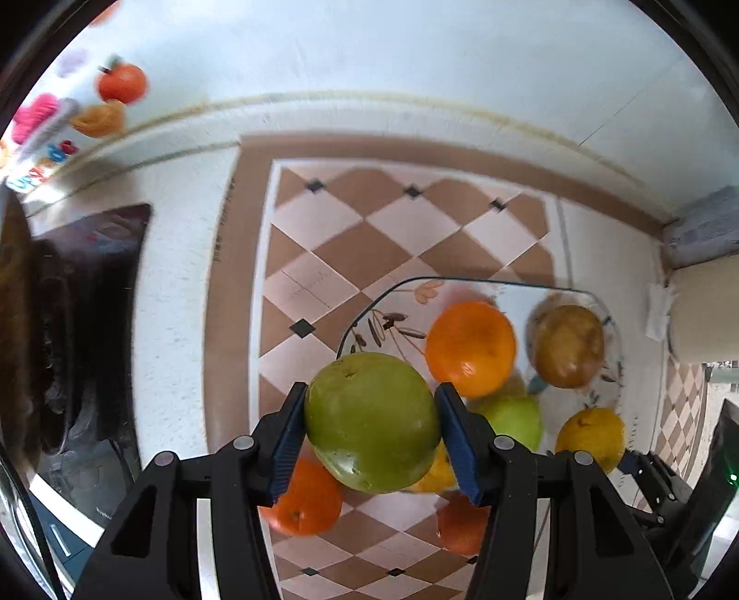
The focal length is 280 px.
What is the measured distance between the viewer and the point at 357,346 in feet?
0.633

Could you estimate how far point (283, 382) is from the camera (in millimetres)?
208

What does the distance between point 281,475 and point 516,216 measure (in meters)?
0.276

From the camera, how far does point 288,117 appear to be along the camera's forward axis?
0.200m

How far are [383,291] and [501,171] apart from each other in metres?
0.179

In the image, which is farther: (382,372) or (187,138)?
(187,138)

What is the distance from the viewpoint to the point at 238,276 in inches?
8.32

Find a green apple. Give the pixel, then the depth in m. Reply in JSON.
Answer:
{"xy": [372, 423], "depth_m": 0.087}

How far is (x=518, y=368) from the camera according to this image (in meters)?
0.218

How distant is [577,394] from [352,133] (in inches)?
13.18

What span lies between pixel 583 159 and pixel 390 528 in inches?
16.72

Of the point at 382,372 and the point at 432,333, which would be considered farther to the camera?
the point at 432,333

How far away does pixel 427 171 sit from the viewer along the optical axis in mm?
235

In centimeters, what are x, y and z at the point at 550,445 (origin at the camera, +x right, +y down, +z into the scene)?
(16.8, 12.4, 20.6)

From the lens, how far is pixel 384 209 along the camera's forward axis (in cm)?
22.7

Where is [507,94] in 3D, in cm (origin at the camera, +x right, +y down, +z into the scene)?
(11.6, -18.7, 16.6)

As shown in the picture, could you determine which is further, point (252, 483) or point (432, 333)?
point (432, 333)

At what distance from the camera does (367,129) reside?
8.75 inches
